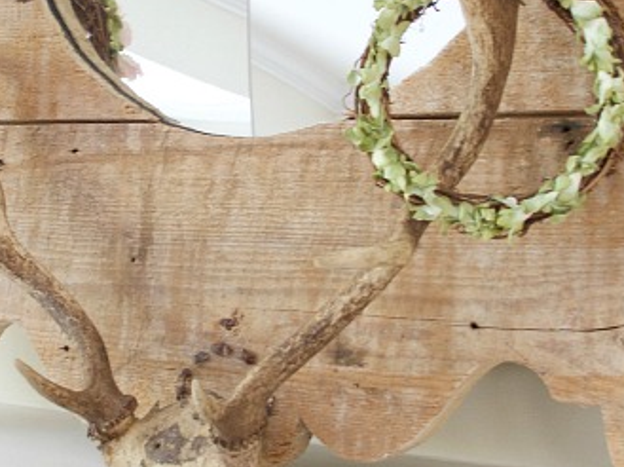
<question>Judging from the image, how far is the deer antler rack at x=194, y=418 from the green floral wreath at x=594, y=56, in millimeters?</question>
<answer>approx. 324 mm</answer>
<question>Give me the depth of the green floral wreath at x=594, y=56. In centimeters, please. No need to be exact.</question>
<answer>approx. 117 cm</answer>
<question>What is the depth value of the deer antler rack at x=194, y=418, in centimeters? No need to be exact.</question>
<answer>approx. 127 cm</answer>
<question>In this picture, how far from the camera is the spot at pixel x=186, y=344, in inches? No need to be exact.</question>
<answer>approx. 54 in</answer>
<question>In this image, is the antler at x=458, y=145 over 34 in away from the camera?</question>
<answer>yes</answer>
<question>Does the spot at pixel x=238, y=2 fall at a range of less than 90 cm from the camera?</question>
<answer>no</answer>
